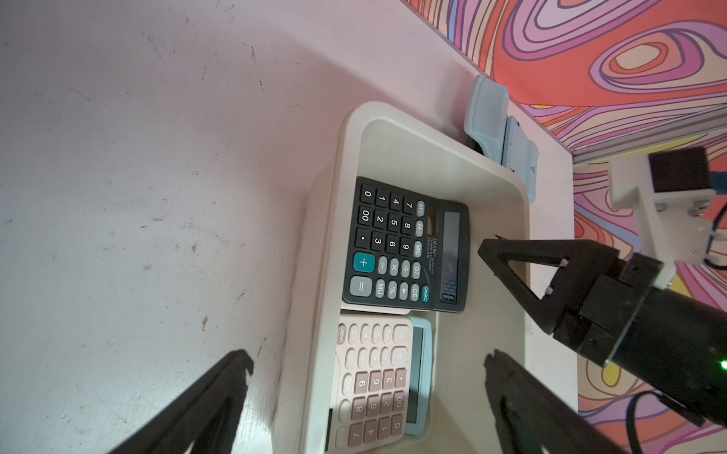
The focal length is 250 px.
> What lateral offset separates the black calculator seen at (407, 262) from the gripper's fingertips (m)?
Right by 0.04 m
> Moving forward 0.097 m along where it's aimed, does the hand stay short of the black calculator seen at (407, 262)? True or false?
True
